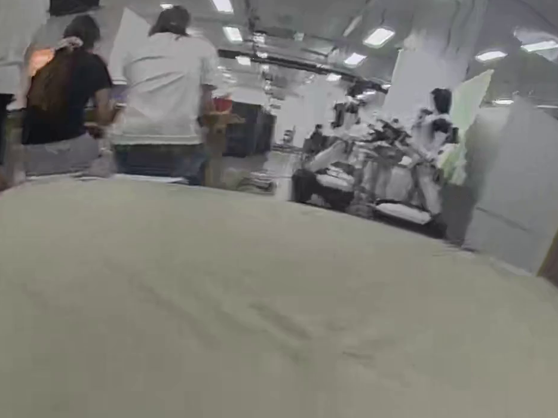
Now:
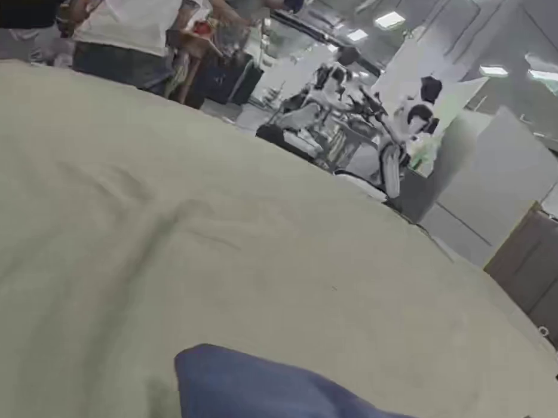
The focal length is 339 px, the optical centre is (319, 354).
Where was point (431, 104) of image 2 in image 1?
[447, 115]
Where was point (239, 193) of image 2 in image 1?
[340, 295]
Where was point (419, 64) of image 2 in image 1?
[420, 72]
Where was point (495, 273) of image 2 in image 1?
[550, 272]
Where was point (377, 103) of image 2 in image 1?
[397, 128]
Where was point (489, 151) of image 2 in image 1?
[514, 143]
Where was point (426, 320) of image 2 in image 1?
[502, 366]
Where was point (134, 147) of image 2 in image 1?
[245, 273]
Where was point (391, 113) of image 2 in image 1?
[412, 132]
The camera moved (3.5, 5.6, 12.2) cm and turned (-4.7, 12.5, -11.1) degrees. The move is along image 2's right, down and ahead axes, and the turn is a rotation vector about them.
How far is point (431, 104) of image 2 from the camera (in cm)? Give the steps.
In image 1: (447, 115)
Lens distortion: too large to triangulate
Depth by eye ~ 231.3 cm
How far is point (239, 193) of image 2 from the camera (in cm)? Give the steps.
In image 1: (340, 295)
Lens distortion: too large to triangulate
Depth by eye ~ 35.0 cm
